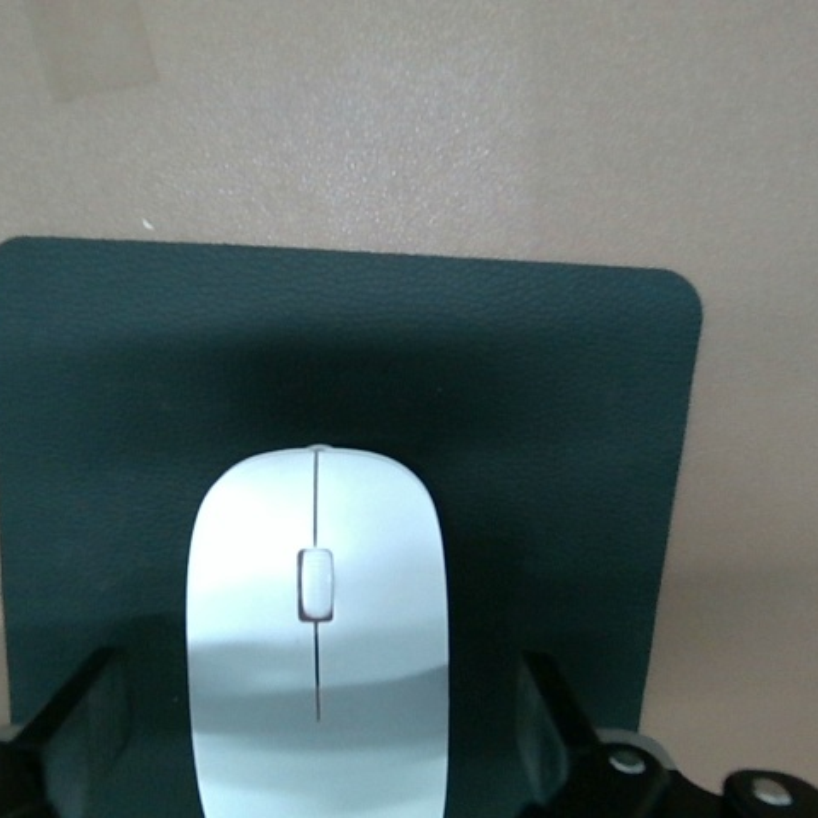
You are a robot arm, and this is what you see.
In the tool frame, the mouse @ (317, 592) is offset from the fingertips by 0.000 m left, 0.025 m up and 0.017 m back.
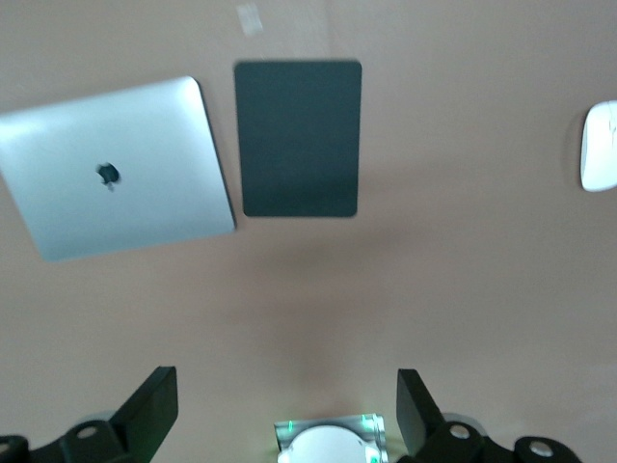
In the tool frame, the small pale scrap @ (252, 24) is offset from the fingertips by 0.063 m left, 0.295 m up and 0.319 m forward.
